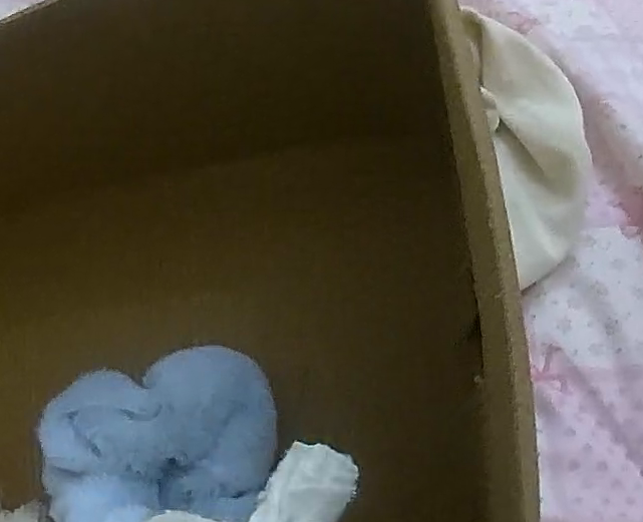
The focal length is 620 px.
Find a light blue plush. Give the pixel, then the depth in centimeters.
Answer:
(157, 436), 15.8 centimeters

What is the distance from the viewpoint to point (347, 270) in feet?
0.690

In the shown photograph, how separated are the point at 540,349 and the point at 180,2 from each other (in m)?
0.169

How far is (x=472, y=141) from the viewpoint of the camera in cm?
10.9

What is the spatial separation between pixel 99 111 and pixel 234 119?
0.045 metres

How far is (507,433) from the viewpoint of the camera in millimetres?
97

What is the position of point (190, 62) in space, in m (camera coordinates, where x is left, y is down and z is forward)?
(0.037, -0.061, 0.177)

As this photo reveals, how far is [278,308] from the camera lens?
0.694 ft

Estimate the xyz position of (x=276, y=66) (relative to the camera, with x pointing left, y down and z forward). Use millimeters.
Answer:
(12, -60, 183)

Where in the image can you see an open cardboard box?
(135, 77)

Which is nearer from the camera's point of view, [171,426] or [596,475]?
[171,426]

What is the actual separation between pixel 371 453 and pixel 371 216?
80mm

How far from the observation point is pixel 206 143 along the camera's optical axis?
0.731 ft

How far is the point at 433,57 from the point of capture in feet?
0.578

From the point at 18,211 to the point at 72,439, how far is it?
13.5 centimetres

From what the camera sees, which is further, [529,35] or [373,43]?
[529,35]

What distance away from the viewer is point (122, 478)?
15.6cm

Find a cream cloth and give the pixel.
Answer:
(533, 145)

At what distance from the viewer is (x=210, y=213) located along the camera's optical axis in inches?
9.02

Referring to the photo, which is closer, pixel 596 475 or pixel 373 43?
pixel 373 43
